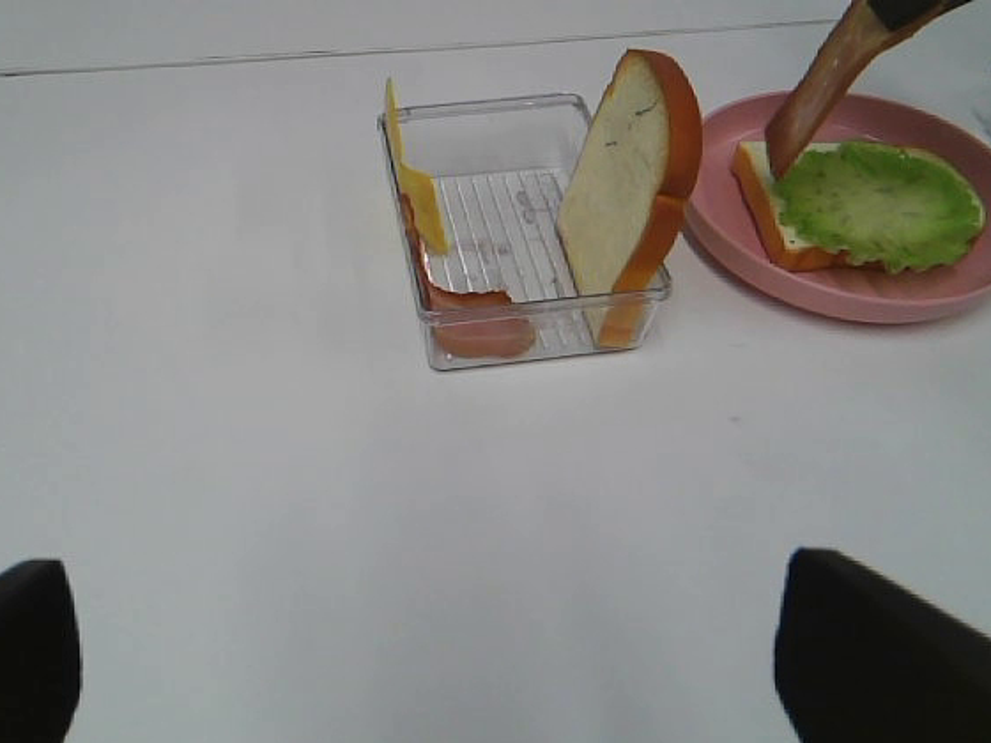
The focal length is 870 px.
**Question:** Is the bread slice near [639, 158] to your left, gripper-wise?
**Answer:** no

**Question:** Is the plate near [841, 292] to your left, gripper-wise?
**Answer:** no

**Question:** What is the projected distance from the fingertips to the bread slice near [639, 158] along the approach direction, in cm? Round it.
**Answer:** About 35 cm along the axis.

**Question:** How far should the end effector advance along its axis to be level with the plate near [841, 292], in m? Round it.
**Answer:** 0.37 m in the pointing direction.

